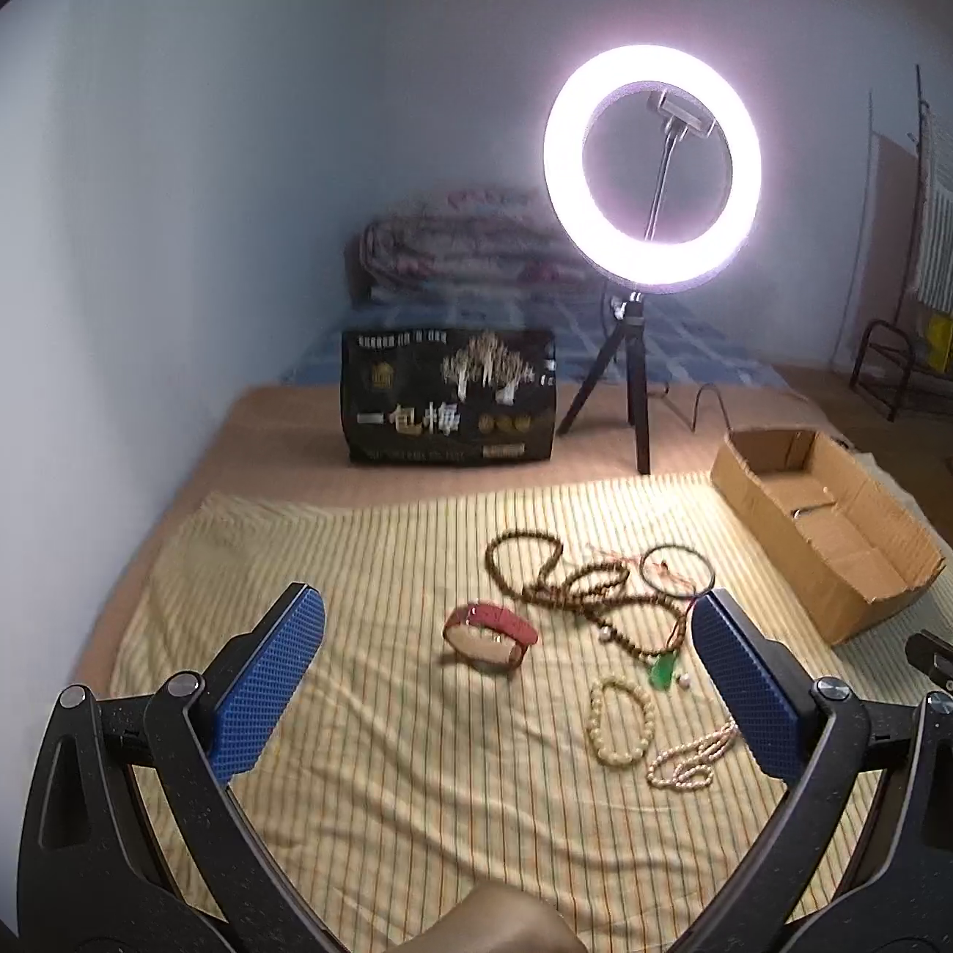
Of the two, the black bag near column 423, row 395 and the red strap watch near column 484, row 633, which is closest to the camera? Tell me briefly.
That's the red strap watch.
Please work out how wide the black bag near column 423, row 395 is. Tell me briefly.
My estimate is 14.6 centimeters.
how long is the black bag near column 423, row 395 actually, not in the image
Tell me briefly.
23.1 centimeters or so.
